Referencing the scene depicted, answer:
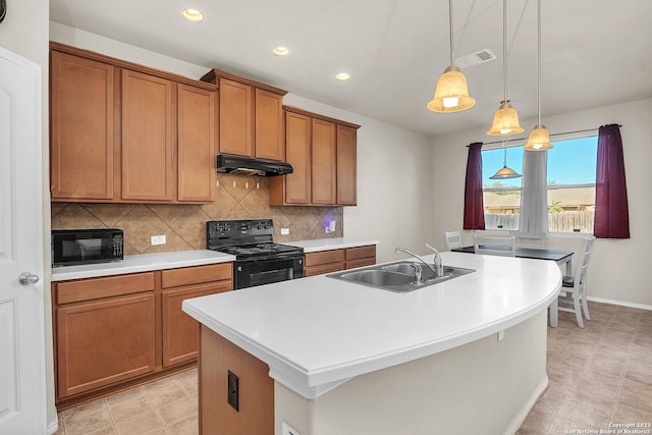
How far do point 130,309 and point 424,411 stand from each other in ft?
6.75

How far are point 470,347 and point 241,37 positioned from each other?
8.91 feet

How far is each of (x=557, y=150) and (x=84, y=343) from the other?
5.98m

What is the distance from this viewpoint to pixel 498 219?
5.62 meters

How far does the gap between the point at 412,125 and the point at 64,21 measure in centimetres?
463

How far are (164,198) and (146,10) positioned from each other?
1351mm

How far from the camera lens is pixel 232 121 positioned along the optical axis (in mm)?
3152

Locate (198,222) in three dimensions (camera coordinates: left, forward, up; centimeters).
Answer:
(124, 329, -5)

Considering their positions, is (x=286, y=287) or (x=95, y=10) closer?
(x=286, y=287)

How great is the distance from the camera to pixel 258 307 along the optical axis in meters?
1.36

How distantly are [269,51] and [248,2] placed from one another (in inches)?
27.2

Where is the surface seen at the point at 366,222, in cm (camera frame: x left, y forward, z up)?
(-61, 516, -8)

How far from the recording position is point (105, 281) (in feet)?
7.45

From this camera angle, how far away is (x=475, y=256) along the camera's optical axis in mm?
2822

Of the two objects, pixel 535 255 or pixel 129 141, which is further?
pixel 535 255

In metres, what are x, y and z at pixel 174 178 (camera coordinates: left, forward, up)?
(1.26, 2.83, 0.32)

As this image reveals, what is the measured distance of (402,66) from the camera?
3328 mm

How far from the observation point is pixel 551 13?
2438 millimetres

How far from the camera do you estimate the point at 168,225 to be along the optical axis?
3.11 metres

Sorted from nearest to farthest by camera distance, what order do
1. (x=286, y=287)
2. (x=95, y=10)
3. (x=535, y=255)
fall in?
(x=286, y=287) < (x=95, y=10) < (x=535, y=255)

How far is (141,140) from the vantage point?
2.66m

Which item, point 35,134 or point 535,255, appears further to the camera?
point 535,255

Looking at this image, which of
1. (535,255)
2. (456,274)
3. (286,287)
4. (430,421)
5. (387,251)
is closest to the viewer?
(430,421)
